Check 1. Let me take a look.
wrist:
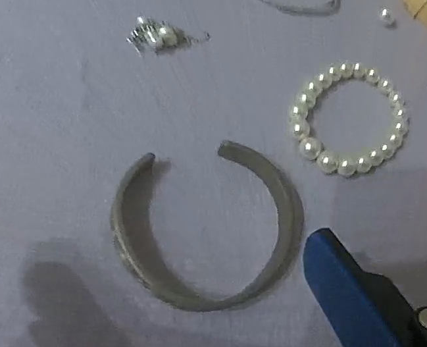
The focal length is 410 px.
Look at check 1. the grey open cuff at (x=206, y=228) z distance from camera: 0.150 m
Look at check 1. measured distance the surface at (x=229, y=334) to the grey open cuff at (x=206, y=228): 0.040 m
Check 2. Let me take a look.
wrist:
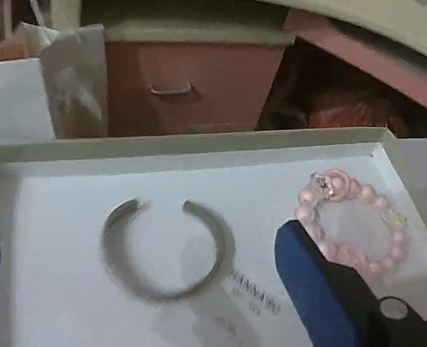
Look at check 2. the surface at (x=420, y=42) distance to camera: 0.543 m
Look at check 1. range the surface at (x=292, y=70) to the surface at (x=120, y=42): 0.087 m
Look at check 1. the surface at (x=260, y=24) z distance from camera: 0.208 m
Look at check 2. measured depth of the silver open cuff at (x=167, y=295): 0.205 m
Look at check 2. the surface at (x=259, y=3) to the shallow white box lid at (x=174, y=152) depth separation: 0.396 m
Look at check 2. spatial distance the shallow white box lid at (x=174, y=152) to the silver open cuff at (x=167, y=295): 0.089 m
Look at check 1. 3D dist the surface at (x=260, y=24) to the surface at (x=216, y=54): 0.038 m
